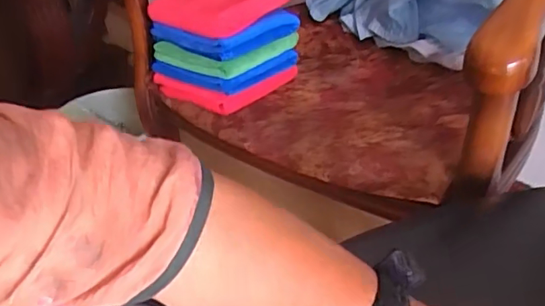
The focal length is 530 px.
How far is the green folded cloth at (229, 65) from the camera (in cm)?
83.0
